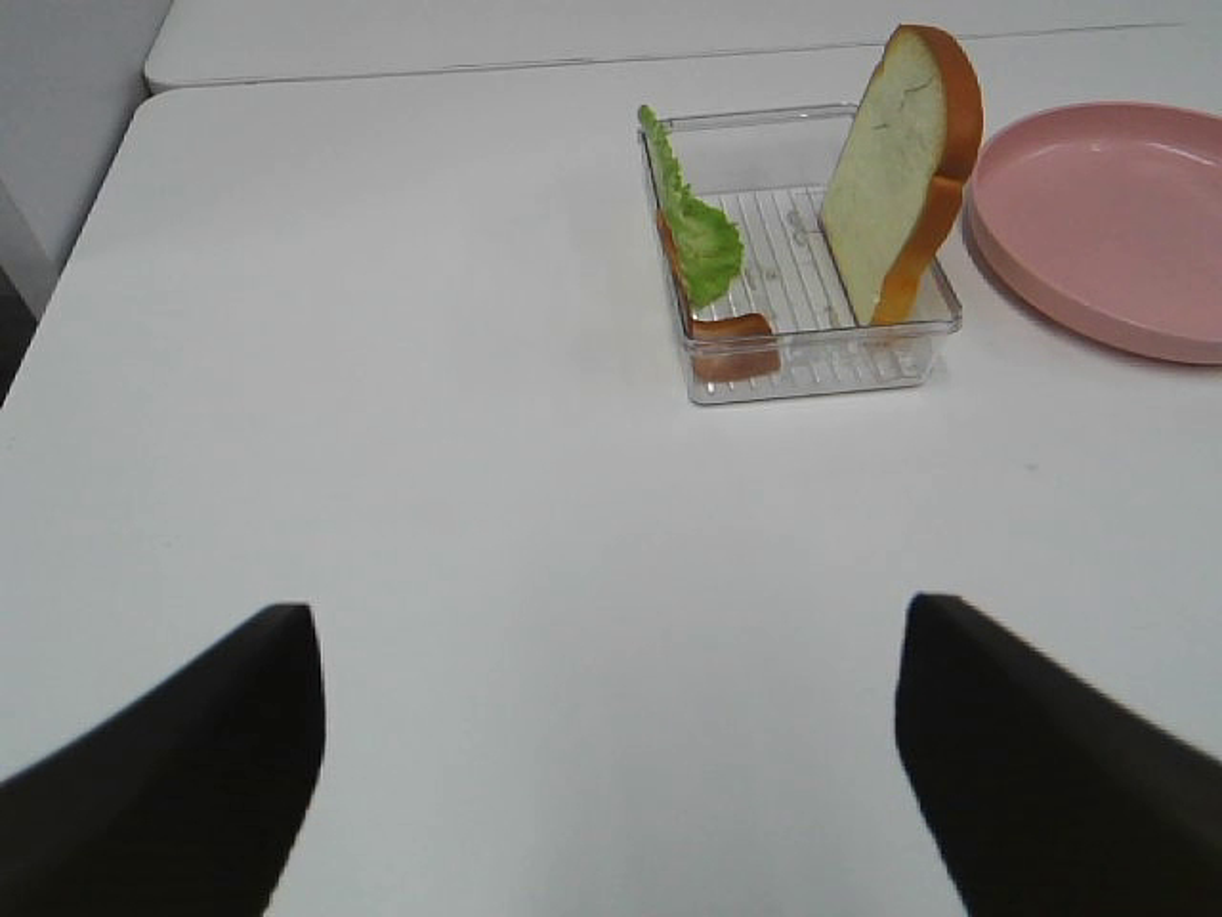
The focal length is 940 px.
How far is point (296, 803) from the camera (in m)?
0.112
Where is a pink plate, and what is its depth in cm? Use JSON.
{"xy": [1096, 199], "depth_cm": 56.9}
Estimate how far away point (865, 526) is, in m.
0.428
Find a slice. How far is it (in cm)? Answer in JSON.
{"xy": [892, 199], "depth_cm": 46.6}
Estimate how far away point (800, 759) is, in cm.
36.0
